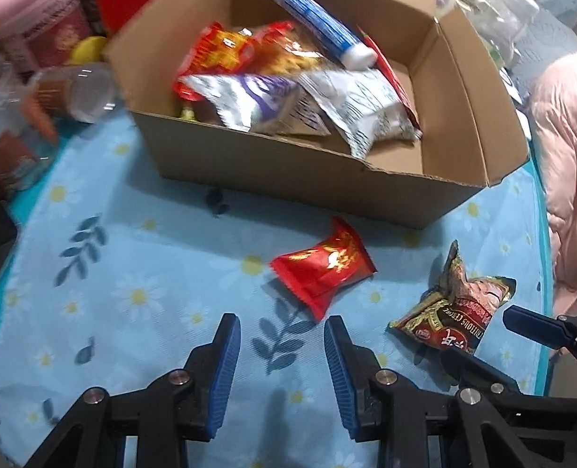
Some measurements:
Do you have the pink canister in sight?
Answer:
No.
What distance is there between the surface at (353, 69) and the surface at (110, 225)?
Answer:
Roughly 0.241 m.
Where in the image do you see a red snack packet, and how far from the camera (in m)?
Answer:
(322, 269), 0.186 m
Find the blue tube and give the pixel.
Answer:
(313, 21)
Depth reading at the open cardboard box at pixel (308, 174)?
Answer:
Roughly 0.177 m.
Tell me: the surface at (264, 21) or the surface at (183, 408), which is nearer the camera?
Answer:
The surface at (183, 408).
